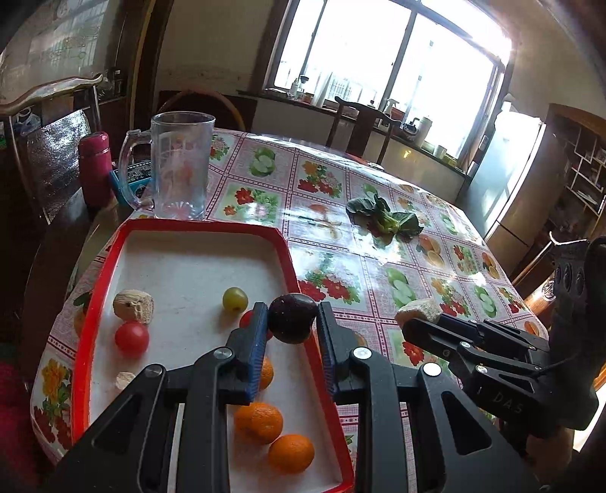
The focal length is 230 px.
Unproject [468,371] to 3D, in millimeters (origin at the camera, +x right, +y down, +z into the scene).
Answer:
(95, 65, 84)

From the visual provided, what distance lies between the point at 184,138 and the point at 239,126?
1471mm

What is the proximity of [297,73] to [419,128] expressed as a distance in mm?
995

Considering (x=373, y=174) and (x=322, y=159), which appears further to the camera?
(x=373, y=174)

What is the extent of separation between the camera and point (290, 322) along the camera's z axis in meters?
0.115

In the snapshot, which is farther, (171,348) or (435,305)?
(171,348)

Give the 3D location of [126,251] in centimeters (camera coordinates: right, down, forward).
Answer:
(-19.7, 0.4, 23.0)

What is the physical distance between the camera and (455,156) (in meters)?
1.486

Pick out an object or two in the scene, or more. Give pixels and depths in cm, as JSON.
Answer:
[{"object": "dark plum", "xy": [292, 317], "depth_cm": 11.5}]

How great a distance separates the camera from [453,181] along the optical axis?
1523mm

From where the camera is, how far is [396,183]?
22.18 inches

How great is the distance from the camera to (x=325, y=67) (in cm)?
129.9

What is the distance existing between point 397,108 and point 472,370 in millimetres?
1812

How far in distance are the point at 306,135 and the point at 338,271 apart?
142.5 cm

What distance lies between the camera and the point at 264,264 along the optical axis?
0.288 meters

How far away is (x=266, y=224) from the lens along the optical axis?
35.7 centimetres

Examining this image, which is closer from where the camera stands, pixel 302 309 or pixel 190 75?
pixel 302 309

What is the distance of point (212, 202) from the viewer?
1.192 ft
